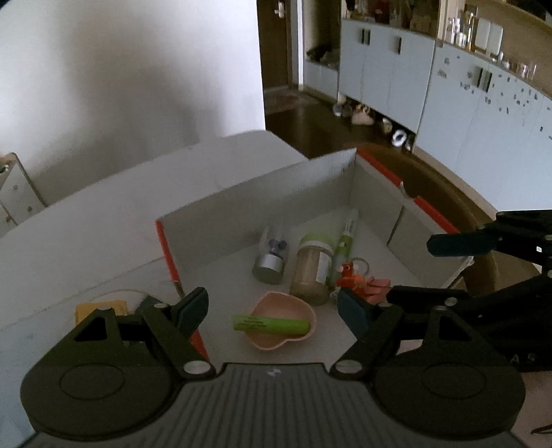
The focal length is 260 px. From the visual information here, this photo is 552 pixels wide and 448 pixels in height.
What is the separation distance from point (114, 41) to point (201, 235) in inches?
38.69

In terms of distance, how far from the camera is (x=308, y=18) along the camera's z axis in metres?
1.99

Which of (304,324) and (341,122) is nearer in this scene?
(304,324)

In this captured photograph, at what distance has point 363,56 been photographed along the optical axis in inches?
65.42

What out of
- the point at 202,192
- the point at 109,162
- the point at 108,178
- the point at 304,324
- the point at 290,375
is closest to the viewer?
the point at 290,375

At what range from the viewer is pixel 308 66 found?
2.35 meters

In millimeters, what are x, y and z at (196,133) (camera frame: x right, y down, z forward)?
(-371, -465, 1138)

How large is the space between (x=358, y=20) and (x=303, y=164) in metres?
2.17

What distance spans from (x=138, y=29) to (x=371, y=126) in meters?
1.98

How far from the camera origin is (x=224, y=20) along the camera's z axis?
2.643 feet

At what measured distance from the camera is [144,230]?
0.38 m

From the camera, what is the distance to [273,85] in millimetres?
2610

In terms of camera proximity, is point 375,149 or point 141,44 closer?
point 375,149

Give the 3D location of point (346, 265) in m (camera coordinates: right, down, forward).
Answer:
(0.081, 0.039, 0.278)

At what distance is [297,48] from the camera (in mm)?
2262

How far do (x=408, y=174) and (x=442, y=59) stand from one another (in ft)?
4.82

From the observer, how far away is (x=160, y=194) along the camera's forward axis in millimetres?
430

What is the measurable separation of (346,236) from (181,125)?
1.03 meters

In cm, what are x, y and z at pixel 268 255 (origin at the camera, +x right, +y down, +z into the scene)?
(-0.6, 2.8, 29.1)

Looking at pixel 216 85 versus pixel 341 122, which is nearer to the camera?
pixel 216 85

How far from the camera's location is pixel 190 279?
12.21 inches

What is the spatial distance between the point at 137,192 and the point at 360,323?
460 mm

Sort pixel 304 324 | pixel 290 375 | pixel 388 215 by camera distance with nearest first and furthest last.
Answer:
pixel 290 375
pixel 304 324
pixel 388 215
